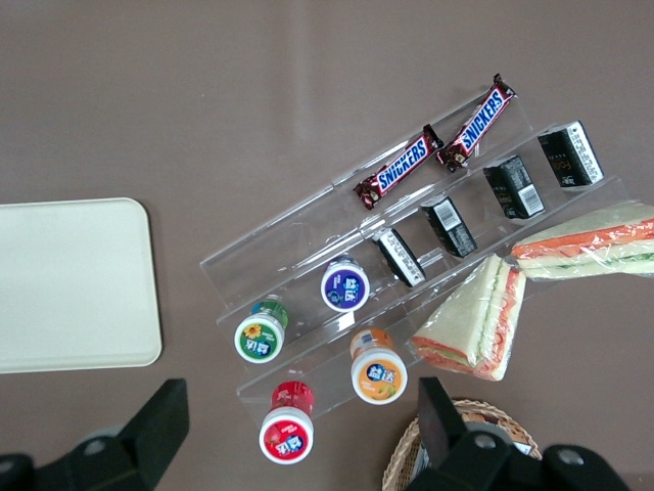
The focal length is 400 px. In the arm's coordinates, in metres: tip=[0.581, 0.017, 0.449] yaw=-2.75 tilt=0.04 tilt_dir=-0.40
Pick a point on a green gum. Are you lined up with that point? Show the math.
Green gum: pixel (261, 333)
Spot straight below the gripper: (331, 265)
Error right in the image ≈ -0.081 m
Error up in the image ≈ -0.076 m
Image right, in the arm's axes = (cos(yaw), sin(yaw)) = (cos(-2.75), sin(-2.75)) = (-0.924, -0.382)
Image up, in the arm's axes = (-sin(yaw), cos(yaw)) = (0.382, -0.924)
Move = error right × image right + error up × image up = -0.081 × (-0.924, -0.382) + (-0.076) × (0.382, -0.924) = (0.046, 0.101) m
Target = tip + move = (0.581, 0.017) + (0.046, 0.101) = (0.627, 0.118) m
Length of the move = √(0.046² + 0.101²) = 0.111 m
Lined up (within 0.02 m)? 0.111 ≥ 0.02, so no
